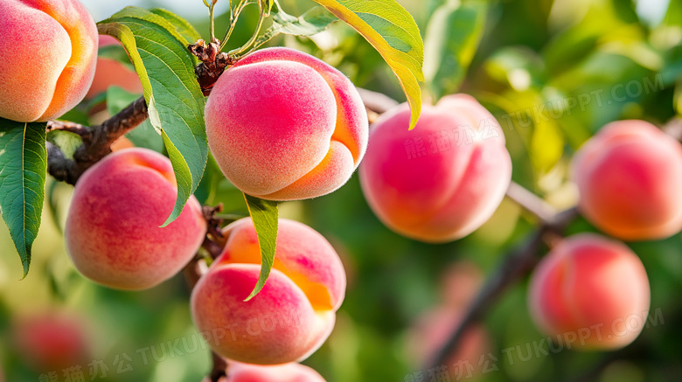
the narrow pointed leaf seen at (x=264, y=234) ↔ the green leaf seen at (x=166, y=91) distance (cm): 8.2
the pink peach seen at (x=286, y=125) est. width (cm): 7.3
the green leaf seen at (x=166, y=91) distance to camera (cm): 39.6
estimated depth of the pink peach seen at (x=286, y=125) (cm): 39.9
